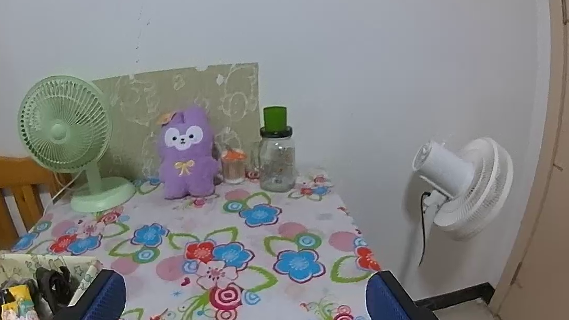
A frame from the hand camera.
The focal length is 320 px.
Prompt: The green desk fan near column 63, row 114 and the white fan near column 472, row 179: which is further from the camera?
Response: the white fan

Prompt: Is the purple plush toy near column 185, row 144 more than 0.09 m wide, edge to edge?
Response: yes

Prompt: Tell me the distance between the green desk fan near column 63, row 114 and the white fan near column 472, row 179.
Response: 0.953 m

